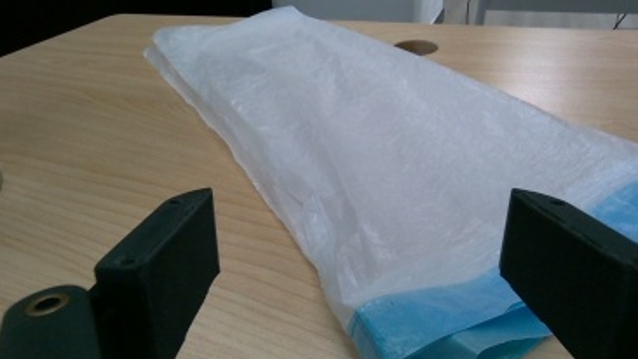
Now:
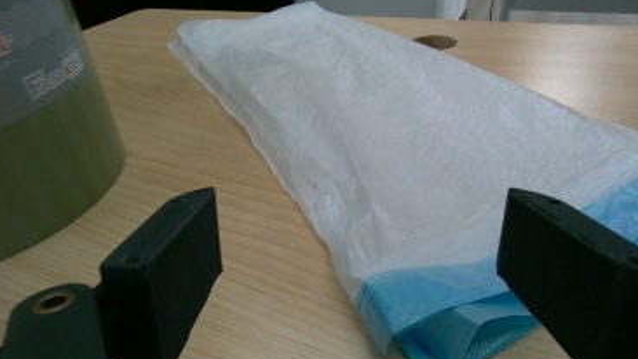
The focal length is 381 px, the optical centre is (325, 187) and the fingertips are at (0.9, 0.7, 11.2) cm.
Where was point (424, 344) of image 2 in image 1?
out of view
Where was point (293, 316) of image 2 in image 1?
[282, 345]
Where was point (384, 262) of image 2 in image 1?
[375, 285]
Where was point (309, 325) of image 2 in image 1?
[299, 354]
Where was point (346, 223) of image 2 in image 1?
[334, 244]
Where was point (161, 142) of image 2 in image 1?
[137, 157]
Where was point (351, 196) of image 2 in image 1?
[338, 215]
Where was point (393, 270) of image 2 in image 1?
[385, 295]
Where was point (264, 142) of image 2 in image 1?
[246, 156]
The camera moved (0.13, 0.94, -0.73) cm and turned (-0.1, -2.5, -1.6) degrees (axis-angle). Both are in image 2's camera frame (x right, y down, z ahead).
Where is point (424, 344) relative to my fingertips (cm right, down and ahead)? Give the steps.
In image 1: out of view, so can't triangulate
Depth by eye ≈ 15.2 cm
Right of the camera = (x - centre x) · depth / focal length = (424 - 325) · 15.2 / 381 = 3.9 cm
Down from the camera = (y - centre y) · depth / focal length = (344 - 187) · 15.2 / 381 = 6.3 cm
From the fingertips = (right, down, depth) - fingertips = (3.9, 6.3, 15.2) - (0.9, 0.7, 11.2) = (3.0, 5.6, 4.0) cm
Between the fingers? no
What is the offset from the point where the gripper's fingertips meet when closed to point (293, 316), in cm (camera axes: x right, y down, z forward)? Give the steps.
In image 1: (282, 345)
Lens distortion: small
Without the rotation = (282, 345) rotated by (0.1, 2.5, 1.6) degrees = (294, 343)
Shift in y = 343 - 316 = 27 px
Pixels from centre = 343 - 187 = 156 px
Depth = (focal length · move down - pixels from centre · move ahead) / shift = (381 · 0.94 - 156 · (-0.73)) / 27 = (358.14 - (-113.88)) / 27 = 472.02 / 27 = 17.5 cm
Right of the camera = (x - centre x) · depth / focal length = (293 - 325) · 17.5 / 381 = -1.5 cm
Down from the camera = (y - centre y) · depth / focal length = (316 - 187) · 17.5 / 381 = 5.9 cm
From the fingertips = (right, down, depth) - fingertips = (-1.5, 5.9, 17.5) - (0.9, 0.7, 11.2) = (-2.4, 5.2, 6.3) cm
Between the fingers? no
